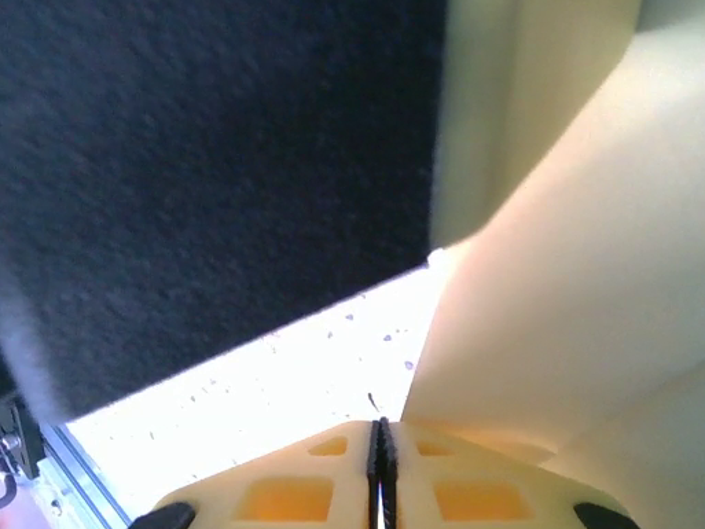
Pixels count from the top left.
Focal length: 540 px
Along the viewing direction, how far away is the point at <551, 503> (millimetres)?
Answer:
63 mm.
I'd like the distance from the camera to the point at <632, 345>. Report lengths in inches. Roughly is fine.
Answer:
3 in.
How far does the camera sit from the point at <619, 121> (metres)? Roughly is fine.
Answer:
0.06 m.
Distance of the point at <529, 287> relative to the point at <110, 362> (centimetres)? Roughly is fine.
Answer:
6 cm.
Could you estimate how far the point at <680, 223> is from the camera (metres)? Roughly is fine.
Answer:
0.06 m.
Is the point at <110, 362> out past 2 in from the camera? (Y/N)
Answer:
N.
